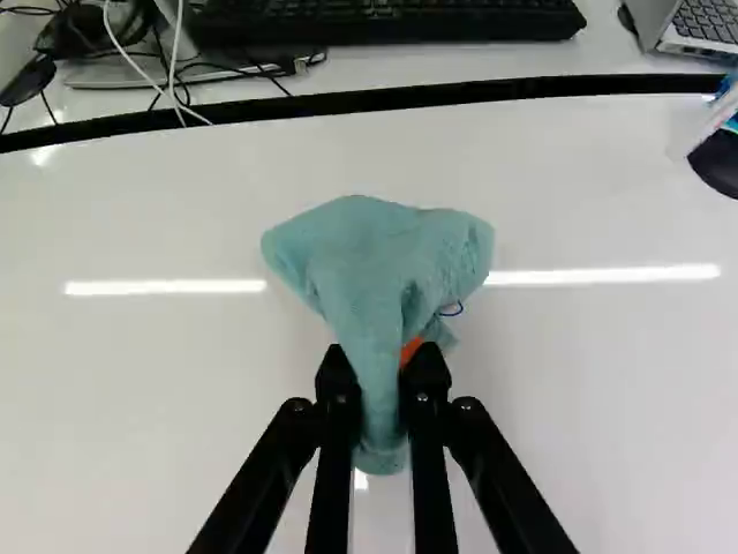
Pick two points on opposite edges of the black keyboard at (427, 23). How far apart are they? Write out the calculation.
Real size ≈ 44.2 cm
Opposite edges: (189, 23), (585, 23)
Size in the image = 585 − 189 = 396 px
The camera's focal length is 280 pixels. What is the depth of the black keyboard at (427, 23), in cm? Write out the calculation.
Depth = focal length × real size / size in the image = 280 × 44.2 / 396 = 31.3 cm
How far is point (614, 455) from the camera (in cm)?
18.1
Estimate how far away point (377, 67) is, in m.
0.31
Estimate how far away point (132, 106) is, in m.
0.31
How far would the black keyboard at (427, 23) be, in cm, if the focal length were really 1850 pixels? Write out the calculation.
Depth = focal length × real size / size in the image = 1850 × 44.2 / 396 = 206.5 cm
